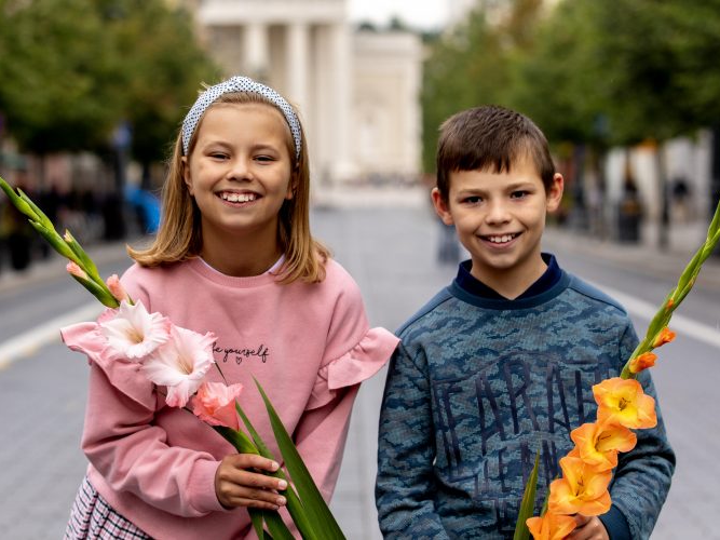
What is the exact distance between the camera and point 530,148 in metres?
2.83

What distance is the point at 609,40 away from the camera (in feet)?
91.1

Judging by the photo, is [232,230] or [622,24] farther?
[622,24]

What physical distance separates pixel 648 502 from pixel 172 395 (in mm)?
896

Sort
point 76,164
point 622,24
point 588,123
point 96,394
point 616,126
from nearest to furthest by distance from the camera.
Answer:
point 96,394 < point 622,24 < point 616,126 < point 588,123 < point 76,164

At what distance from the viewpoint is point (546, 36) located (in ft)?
154

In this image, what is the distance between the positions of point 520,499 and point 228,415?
24.7 inches

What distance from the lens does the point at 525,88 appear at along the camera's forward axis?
156 feet

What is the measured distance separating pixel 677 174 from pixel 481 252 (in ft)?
191

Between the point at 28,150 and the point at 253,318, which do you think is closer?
the point at 253,318

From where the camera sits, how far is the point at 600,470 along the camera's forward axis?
2.28 m

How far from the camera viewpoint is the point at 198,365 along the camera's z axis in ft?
7.83

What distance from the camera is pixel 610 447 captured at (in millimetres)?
2303

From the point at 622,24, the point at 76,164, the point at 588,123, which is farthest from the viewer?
the point at 76,164

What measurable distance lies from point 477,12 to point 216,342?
6573 cm

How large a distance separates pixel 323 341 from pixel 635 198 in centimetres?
3552

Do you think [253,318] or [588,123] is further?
[588,123]

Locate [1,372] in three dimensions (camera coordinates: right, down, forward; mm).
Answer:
(-3045, 867, 13332)

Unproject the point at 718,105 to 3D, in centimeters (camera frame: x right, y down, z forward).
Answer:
(569, -261, 2514)

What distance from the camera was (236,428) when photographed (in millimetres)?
2469

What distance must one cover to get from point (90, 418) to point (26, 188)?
1208 inches

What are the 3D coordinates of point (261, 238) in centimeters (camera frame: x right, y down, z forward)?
(-18, -6, 291)

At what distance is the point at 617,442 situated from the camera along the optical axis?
2301 mm
